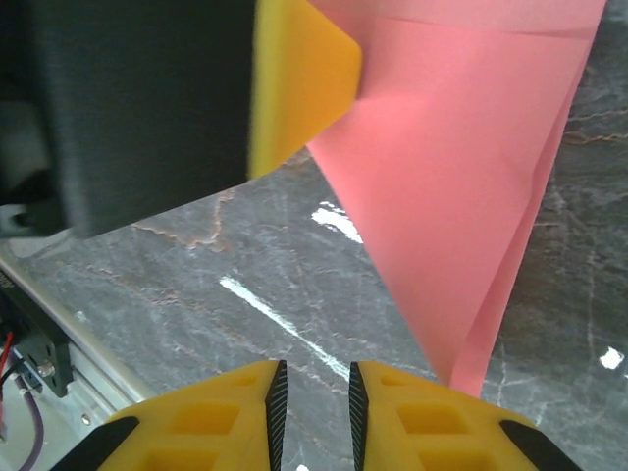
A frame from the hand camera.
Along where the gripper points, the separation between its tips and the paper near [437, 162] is 0.02 m.
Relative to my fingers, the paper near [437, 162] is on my right.
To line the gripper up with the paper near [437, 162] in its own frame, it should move 0.03 m right and 0.05 m up.
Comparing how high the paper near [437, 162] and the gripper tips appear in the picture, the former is higher.
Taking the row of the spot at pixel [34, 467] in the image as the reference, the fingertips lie above it.
